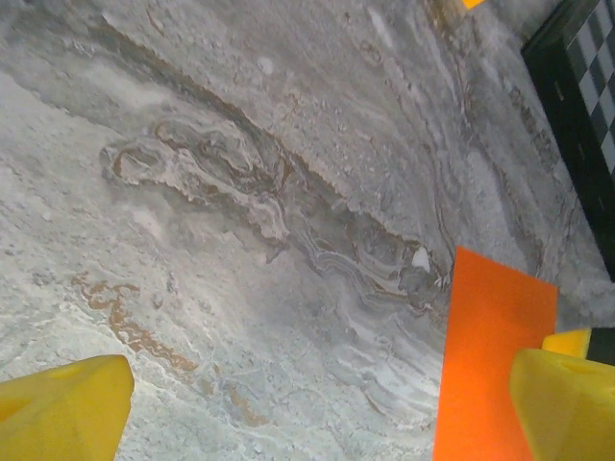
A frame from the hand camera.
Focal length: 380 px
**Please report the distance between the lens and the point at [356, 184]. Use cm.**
26.0 cm

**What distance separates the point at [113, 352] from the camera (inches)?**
6.6 in

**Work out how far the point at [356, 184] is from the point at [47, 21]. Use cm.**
18.5 cm

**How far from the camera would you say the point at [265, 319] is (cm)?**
21.3 cm

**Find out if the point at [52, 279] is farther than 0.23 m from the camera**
no

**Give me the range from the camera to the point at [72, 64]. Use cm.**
16.6 cm

